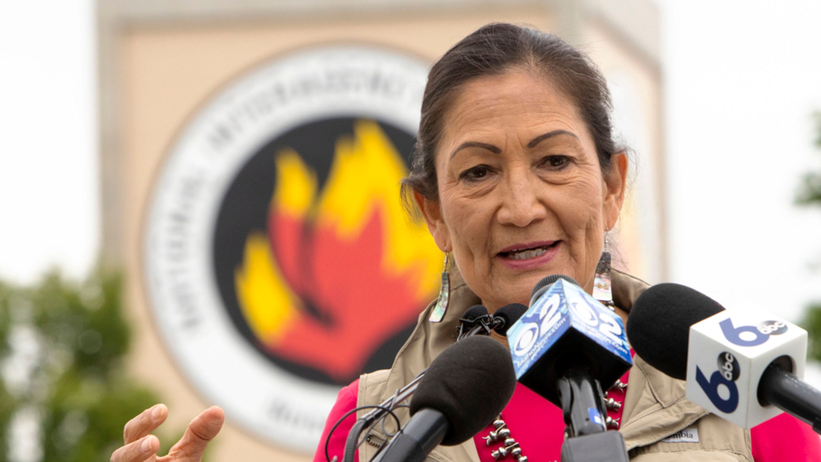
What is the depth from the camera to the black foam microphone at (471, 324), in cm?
314.0
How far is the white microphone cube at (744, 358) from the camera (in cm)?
287.6
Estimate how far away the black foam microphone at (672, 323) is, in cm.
293.9
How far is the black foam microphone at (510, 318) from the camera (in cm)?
305.9
